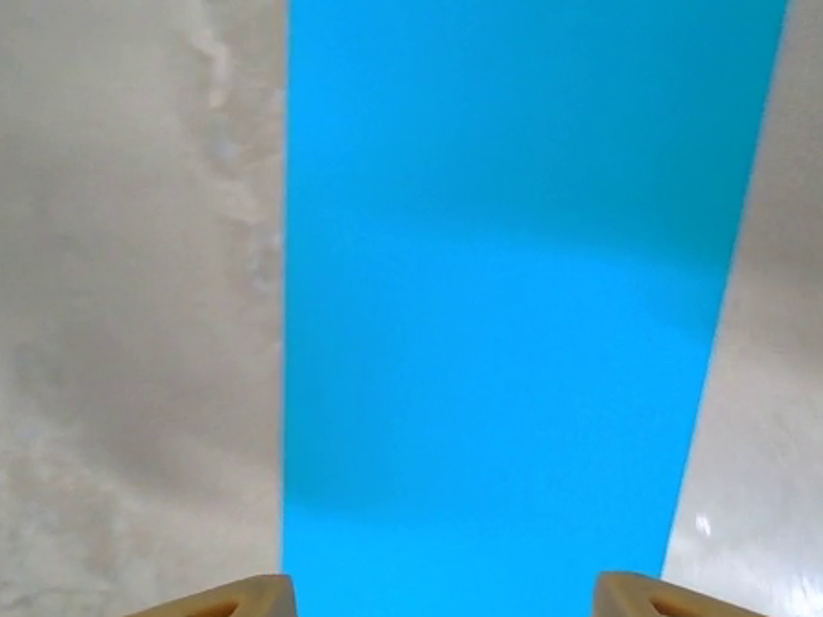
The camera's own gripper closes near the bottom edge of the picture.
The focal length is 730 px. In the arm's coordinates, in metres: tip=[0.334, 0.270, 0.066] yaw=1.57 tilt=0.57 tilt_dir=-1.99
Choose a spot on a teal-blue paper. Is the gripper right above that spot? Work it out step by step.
Teal-blue paper: pixel (529, 91)
Where the gripper would land: (600, 456)
Error right in the picture ≈ -0.017 m
Error up in the picture ≈ 0.069 m
Picture right, in the arm's axes = (cos(yaw), sin(yaw)) = (cos(1.57), sin(1.57)) = (0.001, 1.000)
Picture up, in the arm's axes = (-sin(yaw), cos(yaw)) = (-1.000, 0.001)
Move = error right × picture right + error up × picture up = -0.017 × (0.001, 1.000) + 0.069 × (-1.000, 0.001) = (-0.069, -0.017) m
Goal = tip + move = (0.334, 0.270) + (-0.069, -0.017) = (0.265, 0.253) m
Distance to move = √((-0.069)² + (-0.017)²) = 0.071 m
Lined up (within 0.02 m)? 0.071 ≥ 0.02, so no
